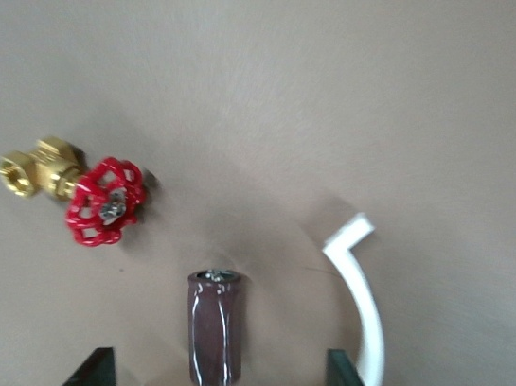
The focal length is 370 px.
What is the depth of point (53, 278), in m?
0.243
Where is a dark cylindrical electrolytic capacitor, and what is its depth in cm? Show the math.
Location: (214, 327)
Edges: (188, 328), (242, 328)
Span in pixels = 242 - 188 = 54 px
Physical span ≈ 3.1 cm
Depth = focal length × physical span / span in pixels = 370 × 3.1 / 54 = 21.2 cm
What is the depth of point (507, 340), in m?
0.193
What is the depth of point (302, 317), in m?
0.213
